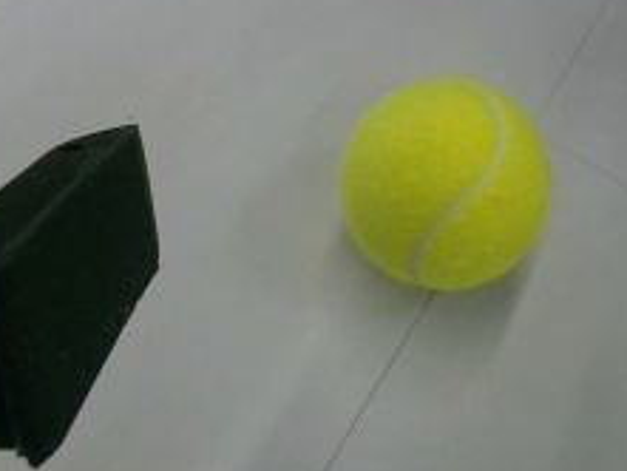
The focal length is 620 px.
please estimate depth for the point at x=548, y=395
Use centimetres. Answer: 20.2 cm
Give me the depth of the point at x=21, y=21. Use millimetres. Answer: 257 mm
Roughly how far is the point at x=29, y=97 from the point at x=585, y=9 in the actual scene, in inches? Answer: 9.9 in
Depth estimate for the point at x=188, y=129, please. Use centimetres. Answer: 23.9 cm
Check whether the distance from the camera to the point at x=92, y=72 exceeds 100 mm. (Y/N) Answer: Y
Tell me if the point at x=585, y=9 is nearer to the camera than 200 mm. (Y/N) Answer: N
